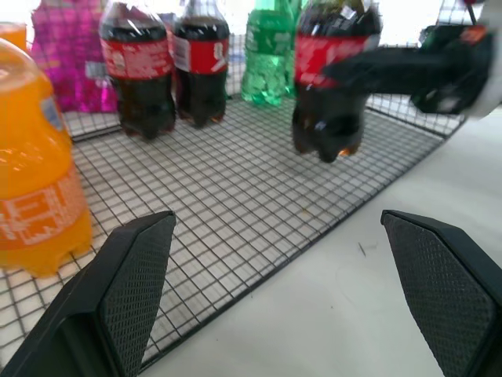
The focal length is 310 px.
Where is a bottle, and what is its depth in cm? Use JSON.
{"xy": [135, 45], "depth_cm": 26.9}
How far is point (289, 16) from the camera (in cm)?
36.3
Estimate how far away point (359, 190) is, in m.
0.290
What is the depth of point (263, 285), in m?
0.201
